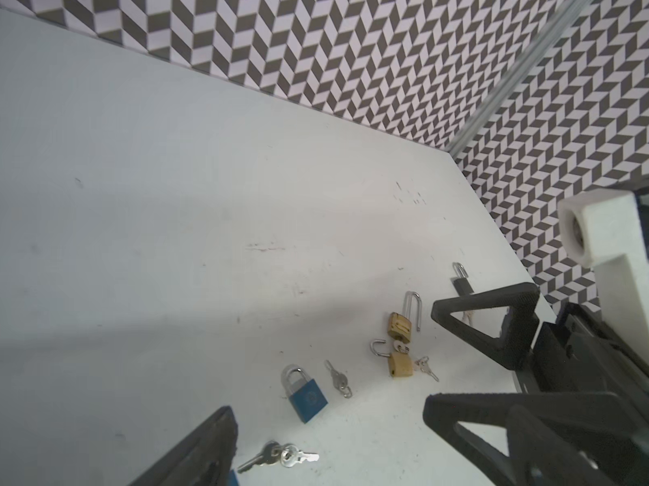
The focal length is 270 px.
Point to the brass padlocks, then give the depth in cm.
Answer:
[399,328], 31.0 cm

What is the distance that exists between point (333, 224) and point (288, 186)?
7.8 centimetres

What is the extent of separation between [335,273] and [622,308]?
0.259 m

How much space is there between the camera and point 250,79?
506 millimetres

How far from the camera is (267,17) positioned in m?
0.444

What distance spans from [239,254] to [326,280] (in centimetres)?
9.9

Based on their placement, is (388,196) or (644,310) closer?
(644,310)

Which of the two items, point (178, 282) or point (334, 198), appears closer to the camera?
point (178, 282)

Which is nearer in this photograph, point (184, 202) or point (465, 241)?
point (184, 202)

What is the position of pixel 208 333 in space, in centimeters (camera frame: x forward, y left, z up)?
(24.1, 9.5, -7.3)

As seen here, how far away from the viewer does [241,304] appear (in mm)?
267

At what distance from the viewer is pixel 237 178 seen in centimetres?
36.3

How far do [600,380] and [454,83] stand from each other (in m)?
0.678

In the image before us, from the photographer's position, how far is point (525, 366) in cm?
17.6

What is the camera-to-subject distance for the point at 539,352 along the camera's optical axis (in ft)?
0.555

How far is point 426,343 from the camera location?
12.85 inches

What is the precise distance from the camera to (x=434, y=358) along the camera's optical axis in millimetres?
317

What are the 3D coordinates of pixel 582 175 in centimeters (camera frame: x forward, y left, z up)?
(54.6, -58.1, 14.8)
